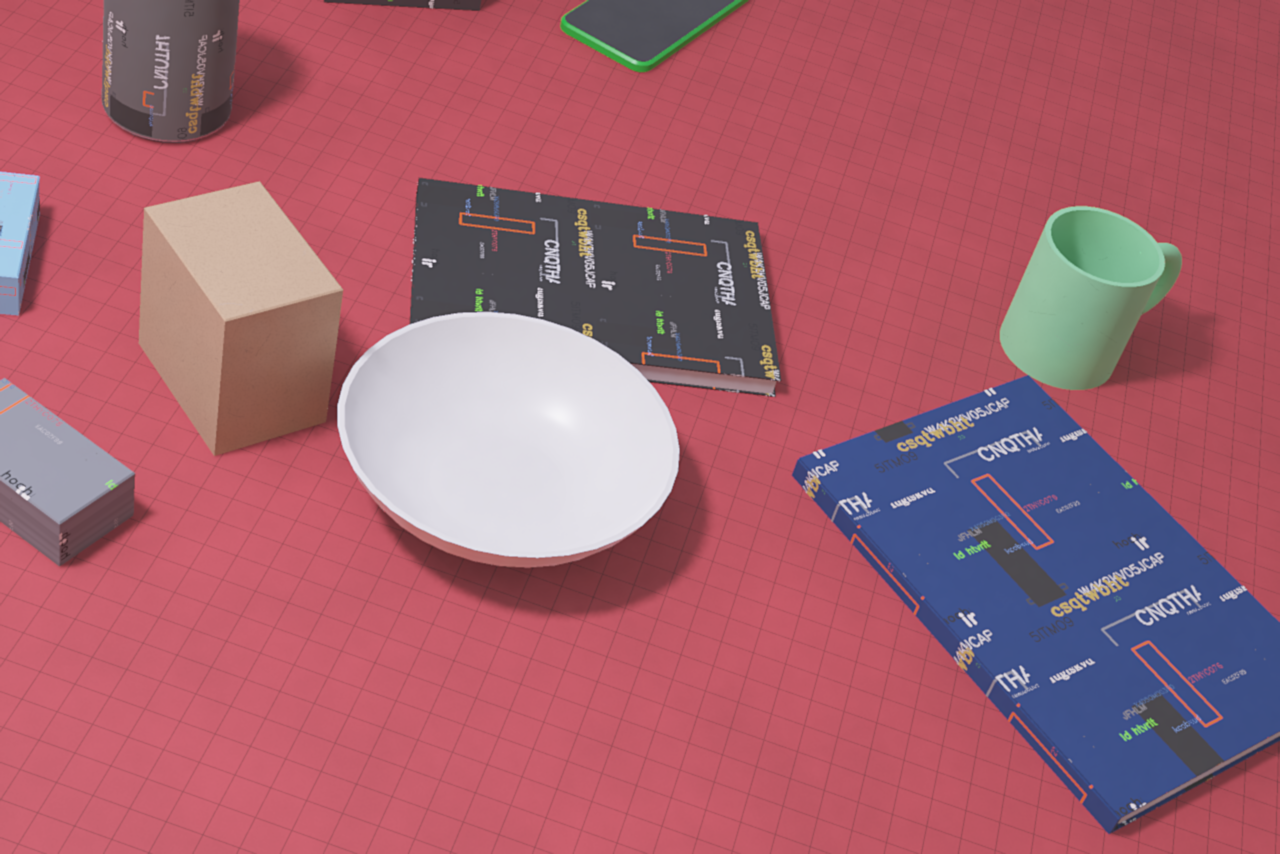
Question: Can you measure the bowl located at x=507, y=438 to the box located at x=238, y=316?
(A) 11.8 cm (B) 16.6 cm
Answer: B

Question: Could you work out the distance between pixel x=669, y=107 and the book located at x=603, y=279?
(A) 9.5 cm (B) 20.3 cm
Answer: B

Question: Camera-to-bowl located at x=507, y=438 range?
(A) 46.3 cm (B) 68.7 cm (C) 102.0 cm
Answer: C

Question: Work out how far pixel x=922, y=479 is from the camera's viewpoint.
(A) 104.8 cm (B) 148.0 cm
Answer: A

